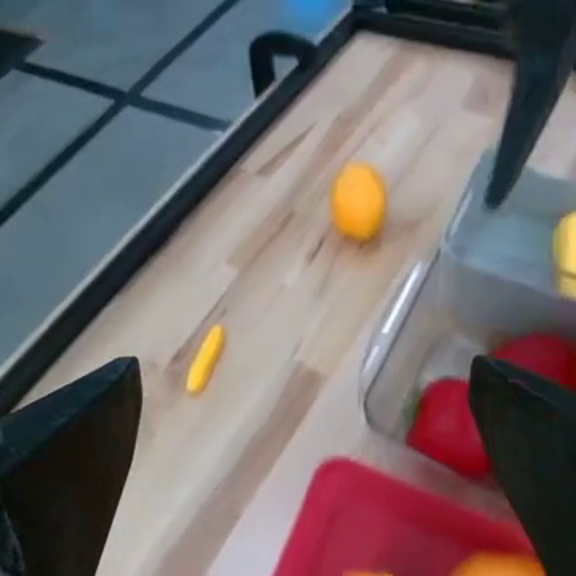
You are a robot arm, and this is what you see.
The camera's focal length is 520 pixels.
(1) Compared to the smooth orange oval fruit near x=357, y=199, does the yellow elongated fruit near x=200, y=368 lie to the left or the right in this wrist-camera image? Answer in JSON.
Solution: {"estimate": "left"}
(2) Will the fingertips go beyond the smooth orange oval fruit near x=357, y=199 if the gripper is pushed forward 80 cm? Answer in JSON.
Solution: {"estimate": true}
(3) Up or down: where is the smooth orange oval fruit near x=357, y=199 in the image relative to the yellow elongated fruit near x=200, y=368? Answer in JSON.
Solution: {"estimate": "up"}
